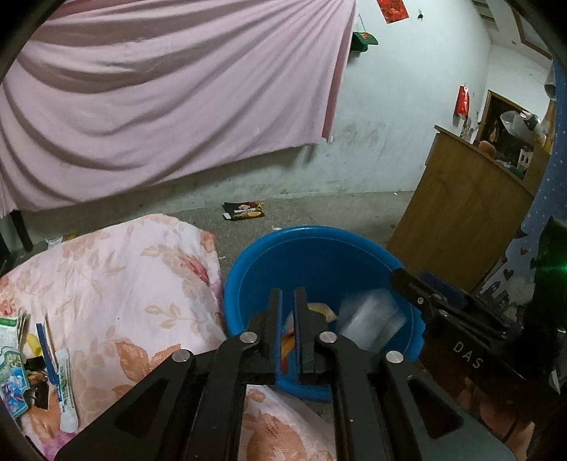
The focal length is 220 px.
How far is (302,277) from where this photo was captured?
39.8 cm

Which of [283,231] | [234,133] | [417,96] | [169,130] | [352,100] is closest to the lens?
[283,231]

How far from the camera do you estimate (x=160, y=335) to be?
0.139 m

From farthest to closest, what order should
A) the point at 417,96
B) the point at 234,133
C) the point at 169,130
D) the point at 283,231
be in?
the point at 417,96
the point at 234,133
the point at 169,130
the point at 283,231

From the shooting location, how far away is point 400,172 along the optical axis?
177.6 cm

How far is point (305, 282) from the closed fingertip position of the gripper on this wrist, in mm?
286

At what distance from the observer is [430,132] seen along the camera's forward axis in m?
1.611

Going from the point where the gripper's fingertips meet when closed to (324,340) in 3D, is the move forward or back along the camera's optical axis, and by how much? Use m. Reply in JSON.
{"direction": "back", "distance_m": 0.055}

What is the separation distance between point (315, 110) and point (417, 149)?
134.5 centimetres

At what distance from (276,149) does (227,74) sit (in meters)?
0.452

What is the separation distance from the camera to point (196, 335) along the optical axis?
0.482ft

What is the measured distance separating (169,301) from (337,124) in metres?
1.321

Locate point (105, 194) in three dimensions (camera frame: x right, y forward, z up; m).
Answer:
(-0.767, 0.684, 0.189)

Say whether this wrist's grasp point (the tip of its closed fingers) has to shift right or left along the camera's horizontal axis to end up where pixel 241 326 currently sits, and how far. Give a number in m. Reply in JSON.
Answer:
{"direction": "left", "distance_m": 0.045}

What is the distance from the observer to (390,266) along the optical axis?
32.2 centimetres

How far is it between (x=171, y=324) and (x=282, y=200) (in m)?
1.242

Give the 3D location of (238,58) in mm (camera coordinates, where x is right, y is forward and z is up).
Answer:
(-194, 672, 762)

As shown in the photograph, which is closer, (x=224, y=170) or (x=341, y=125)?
(x=224, y=170)

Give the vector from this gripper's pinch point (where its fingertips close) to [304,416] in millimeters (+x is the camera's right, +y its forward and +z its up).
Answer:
(19, 24, -132)

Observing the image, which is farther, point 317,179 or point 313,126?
point 317,179

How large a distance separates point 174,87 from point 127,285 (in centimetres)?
84.7

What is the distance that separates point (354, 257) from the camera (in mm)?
362

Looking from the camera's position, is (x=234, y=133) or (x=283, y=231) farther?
(x=234, y=133)

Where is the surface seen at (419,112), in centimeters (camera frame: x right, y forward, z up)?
(117.3, 138.3, 109.2)

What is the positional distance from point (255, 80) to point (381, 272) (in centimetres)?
89.4

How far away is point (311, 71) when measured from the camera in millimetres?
810

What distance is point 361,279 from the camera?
0.359 meters
